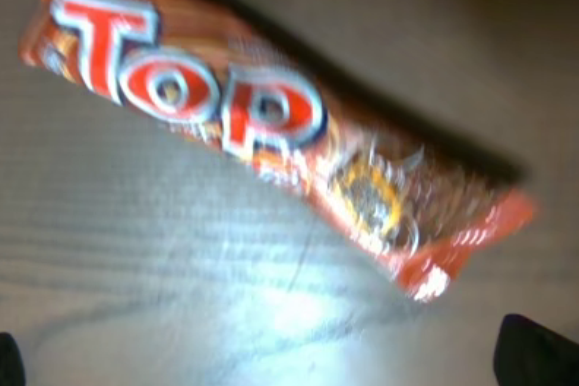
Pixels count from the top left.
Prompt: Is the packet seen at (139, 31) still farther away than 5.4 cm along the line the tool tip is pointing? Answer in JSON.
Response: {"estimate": true}

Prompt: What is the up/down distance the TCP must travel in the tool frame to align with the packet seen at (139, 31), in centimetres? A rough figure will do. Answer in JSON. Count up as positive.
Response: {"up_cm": 6}

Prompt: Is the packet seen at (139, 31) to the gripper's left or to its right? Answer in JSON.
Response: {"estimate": "left"}

